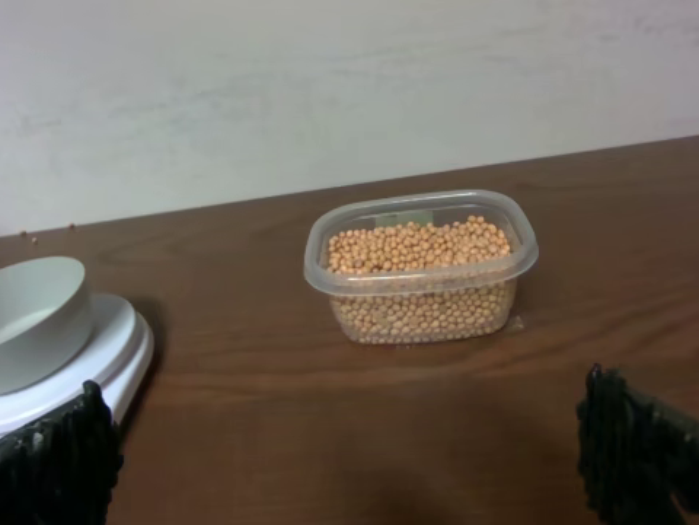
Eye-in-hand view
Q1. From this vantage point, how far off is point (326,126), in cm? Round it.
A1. 58cm

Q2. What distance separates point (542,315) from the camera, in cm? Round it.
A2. 36cm

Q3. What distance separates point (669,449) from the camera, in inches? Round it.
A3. 3in

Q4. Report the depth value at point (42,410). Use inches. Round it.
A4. 12in

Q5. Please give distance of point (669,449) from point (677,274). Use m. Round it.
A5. 0.37m

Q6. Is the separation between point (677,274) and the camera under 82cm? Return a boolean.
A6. True

